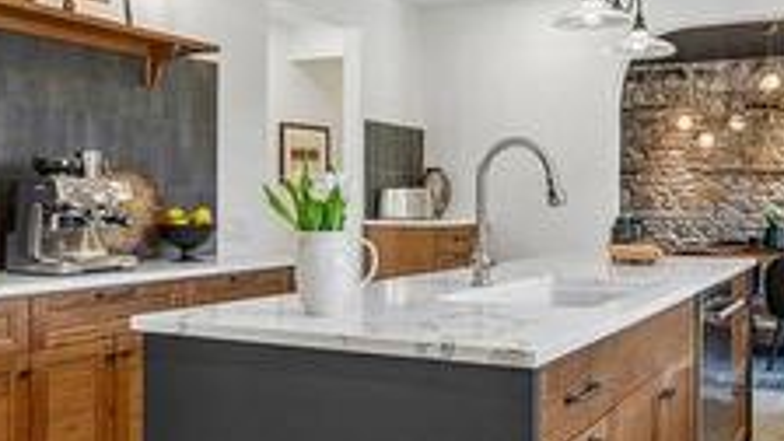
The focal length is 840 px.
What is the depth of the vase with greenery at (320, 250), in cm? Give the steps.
Edge pixels: (302, 167), (349, 313)
Real size ≈ 32.4 cm
Size in the image = √((349 - 302)² + (313 - 167)²) = 153 px
Distance = focal length × real size / size in the image = 840 × 32.4 / 153 = 177.9 cm
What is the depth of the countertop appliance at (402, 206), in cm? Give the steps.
Edge pixels: (379, 204), (433, 204)
Real size ≈ 36.4 cm
Size in the image = 433 - 379 = 54 px
Distance = focal length × real size / size in the image = 840 × 36.4 / 54 = 566.2 cm
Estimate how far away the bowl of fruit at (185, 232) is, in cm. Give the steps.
Edge pixels: (156, 230), (215, 230)
Real size ≈ 25.9 cm
Size in the image = 215 - 156 = 59 px
Distance = focal length × real size / size in the image = 840 × 25.9 / 59 = 368.7 cm
